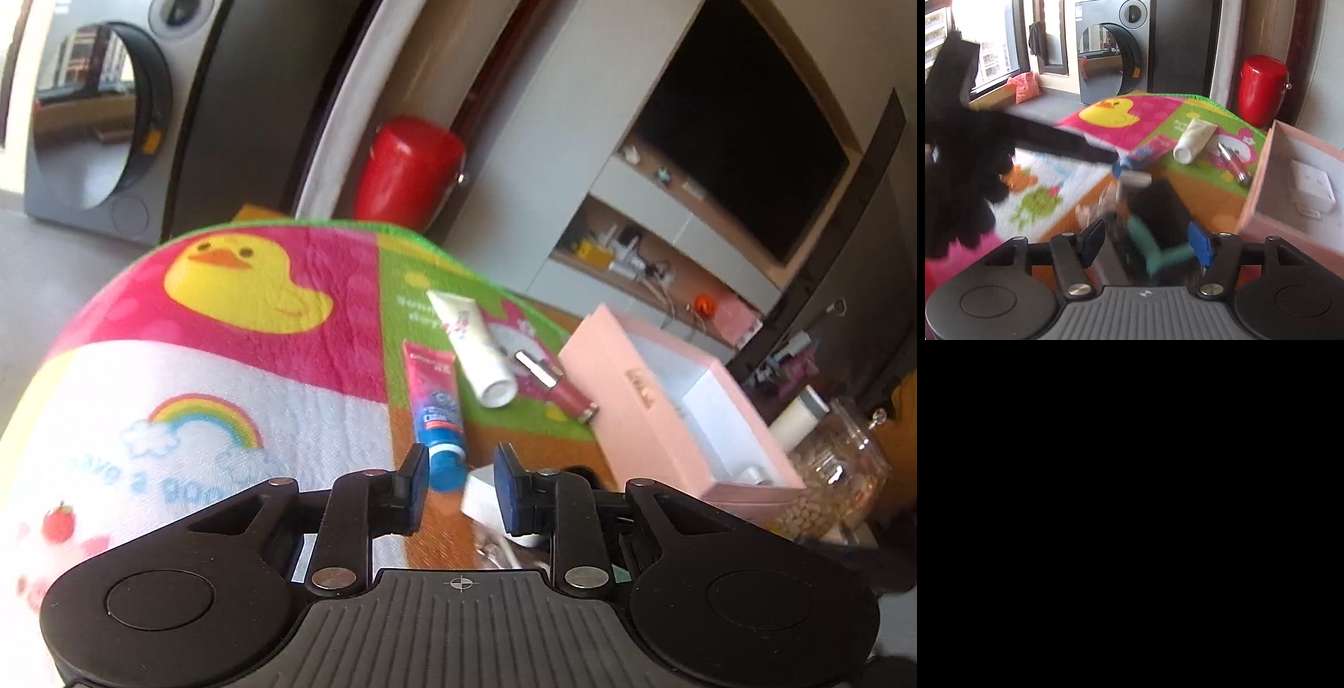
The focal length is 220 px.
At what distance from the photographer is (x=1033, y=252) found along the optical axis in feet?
0.27

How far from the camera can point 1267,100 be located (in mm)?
980

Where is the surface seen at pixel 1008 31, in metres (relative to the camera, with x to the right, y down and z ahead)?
(-1.319, -1.415, 1.706)

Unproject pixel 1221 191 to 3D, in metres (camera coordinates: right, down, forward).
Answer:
(0.108, 0.027, 0.264)

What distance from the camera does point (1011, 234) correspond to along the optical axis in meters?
0.21

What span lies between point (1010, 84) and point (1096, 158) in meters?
2.16

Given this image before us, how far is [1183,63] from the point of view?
1190 millimetres

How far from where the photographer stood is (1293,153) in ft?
0.89

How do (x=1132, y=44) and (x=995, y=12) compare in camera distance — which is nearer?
(x=1132, y=44)

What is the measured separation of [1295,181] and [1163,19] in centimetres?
122.1

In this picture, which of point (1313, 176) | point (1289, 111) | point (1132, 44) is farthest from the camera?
point (1289, 111)

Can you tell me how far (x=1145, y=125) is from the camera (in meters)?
0.38

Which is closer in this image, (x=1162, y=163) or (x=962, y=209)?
(x=962, y=209)

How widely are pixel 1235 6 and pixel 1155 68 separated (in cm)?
64.2

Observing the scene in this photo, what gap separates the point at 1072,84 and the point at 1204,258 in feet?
6.54

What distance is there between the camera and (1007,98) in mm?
1829

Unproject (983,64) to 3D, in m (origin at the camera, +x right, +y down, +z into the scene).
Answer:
(-1.498, -1.032, 1.644)

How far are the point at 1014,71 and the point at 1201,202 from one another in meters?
2.40

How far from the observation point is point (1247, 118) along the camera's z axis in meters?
1.14

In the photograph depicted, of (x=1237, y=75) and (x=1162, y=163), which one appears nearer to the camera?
(x=1162, y=163)

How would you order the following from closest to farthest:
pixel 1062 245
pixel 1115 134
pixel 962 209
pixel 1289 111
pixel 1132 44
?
pixel 1062 245
pixel 962 209
pixel 1115 134
pixel 1132 44
pixel 1289 111

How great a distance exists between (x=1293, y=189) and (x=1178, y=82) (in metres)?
1.19

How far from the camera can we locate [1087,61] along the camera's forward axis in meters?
1.48
